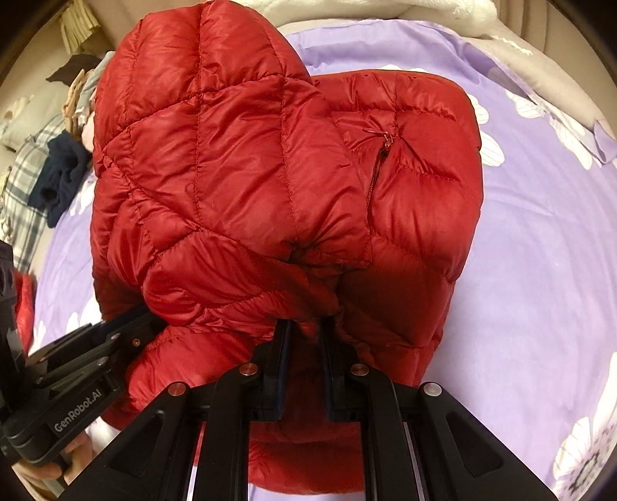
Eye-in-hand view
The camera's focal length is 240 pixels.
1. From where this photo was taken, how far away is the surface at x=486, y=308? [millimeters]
104 mm
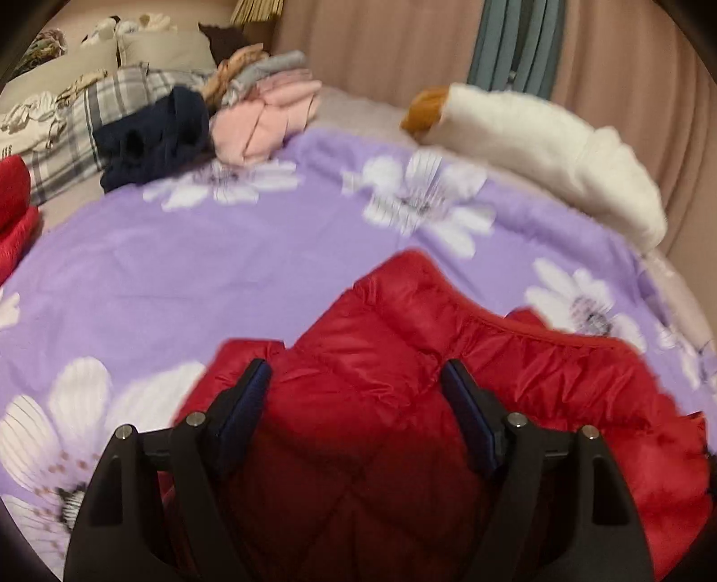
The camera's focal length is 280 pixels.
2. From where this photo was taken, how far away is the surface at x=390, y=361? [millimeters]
126 mm
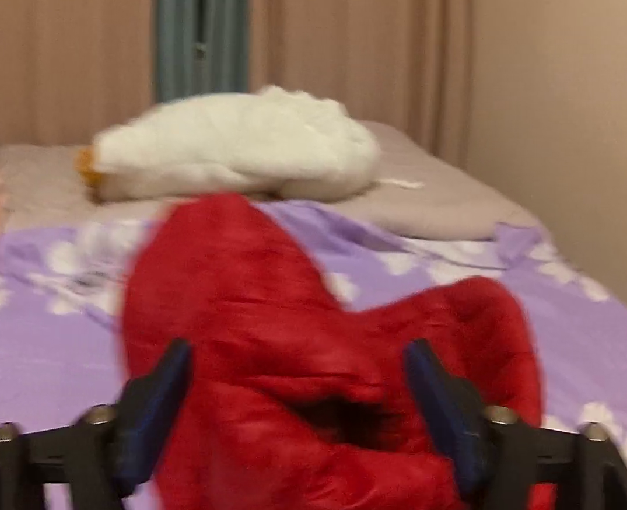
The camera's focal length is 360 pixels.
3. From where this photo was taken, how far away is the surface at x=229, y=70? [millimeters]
1115 mm
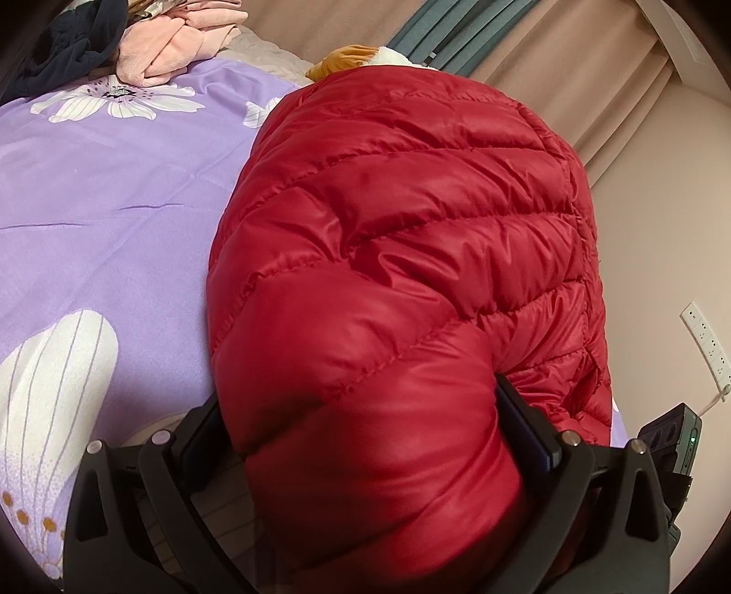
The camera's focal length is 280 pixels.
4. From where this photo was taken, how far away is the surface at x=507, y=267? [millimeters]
79 mm
